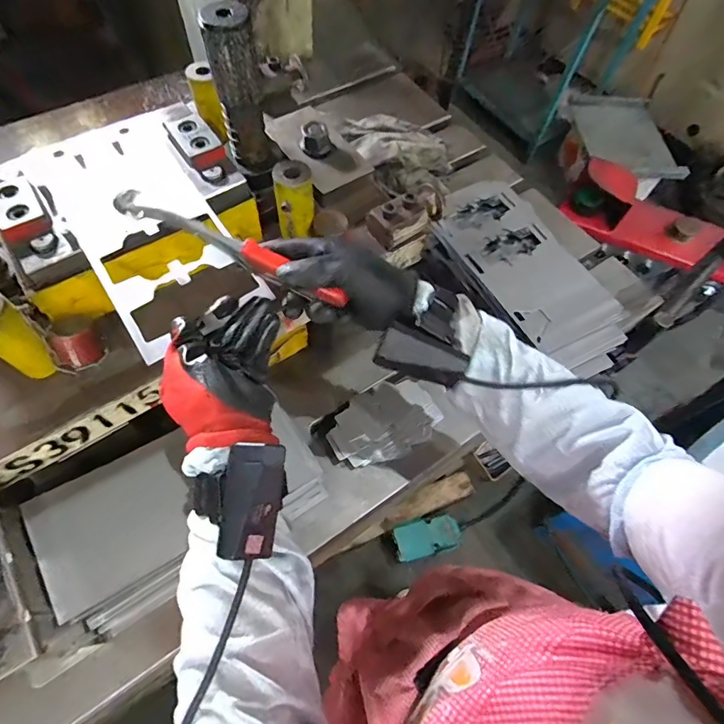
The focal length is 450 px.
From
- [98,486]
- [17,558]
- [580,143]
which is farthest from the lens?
[580,143]

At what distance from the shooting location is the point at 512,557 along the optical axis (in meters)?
1.507

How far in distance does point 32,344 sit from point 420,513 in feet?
3.753

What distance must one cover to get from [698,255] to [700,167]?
1449mm

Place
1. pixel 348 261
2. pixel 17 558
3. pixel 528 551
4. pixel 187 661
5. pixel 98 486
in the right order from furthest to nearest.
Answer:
pixel 528 551 > pixel 98 486 > pixel 17 558 > pixel 348 261 > pixel 187 661

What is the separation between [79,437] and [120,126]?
0.336 meters

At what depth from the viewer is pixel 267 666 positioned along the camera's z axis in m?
0.282

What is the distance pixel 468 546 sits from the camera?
1.503 metres

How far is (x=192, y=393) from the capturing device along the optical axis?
324mm

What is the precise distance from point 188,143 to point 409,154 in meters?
0.393

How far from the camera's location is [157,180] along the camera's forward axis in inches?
18.15

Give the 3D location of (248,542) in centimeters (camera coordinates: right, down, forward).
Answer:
(-6.8, 10.8, 27.2)

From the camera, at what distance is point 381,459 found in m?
0.543

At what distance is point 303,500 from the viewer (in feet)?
1.701

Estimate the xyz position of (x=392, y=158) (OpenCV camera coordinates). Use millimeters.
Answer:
(49, -327, 730)

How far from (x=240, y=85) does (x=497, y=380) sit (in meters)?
0.374

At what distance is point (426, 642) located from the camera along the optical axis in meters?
0.451

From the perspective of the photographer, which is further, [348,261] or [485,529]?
[485,529]

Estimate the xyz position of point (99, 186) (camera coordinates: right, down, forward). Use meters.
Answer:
(-0.264, -0.177, 0.457)

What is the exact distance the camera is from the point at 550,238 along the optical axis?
63.3 centimetres

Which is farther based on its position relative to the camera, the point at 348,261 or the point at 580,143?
the point at 580,143

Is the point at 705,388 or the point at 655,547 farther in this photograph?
the point at 705,388

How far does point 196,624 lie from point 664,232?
1.242 meters
